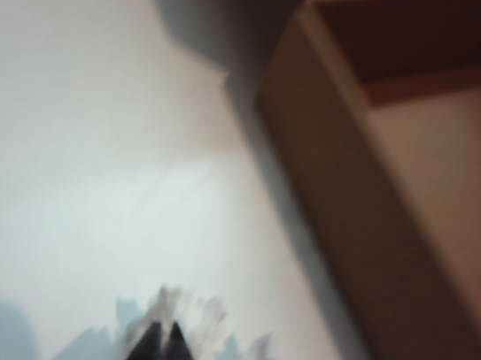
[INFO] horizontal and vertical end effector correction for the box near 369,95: 10cm to the right, then 1cm up
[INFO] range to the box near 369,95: 24cm
